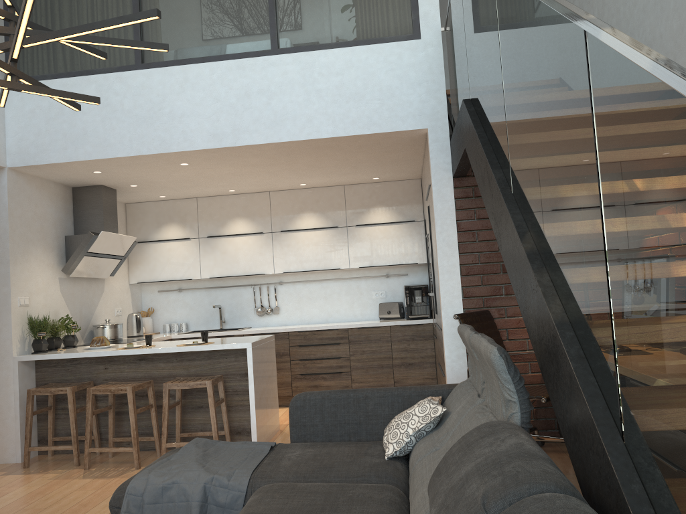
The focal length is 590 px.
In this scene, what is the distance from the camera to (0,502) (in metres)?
3.79

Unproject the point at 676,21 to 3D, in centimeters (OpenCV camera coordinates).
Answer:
(187, -132, 332)

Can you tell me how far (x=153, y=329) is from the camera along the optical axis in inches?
283

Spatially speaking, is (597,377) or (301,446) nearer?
(597,377)

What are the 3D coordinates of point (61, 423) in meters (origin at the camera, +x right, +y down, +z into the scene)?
(-2.35, 1.39, 4.96)

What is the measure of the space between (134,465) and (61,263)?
2166 millimetres

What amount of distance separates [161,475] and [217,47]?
11.3ft

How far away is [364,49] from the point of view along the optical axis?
15.2 ft

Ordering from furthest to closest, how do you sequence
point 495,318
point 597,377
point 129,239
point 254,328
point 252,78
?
1. point 254,328
2. point 129,239
3. point 252,78
4. point 495,318
5. point 597,377

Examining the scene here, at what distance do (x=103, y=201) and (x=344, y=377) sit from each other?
3025 millimetres

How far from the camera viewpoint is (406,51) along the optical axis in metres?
4.59

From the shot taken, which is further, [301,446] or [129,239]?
[129,239]

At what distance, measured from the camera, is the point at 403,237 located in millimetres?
6595

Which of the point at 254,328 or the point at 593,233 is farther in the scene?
the point at 254,328

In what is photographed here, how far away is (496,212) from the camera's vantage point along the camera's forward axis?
8.31 ft

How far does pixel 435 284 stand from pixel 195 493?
301 centimetres

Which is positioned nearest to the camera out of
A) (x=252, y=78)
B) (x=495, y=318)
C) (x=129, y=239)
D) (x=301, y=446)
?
(x=301, y=446)

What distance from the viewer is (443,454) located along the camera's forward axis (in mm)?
2346

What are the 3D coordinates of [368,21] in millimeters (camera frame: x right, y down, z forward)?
(203, -1857, 4684)

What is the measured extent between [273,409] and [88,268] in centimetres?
232

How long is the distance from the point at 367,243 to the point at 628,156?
216 inches

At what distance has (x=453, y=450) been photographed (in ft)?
5.90

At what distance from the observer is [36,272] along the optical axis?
5.20 m
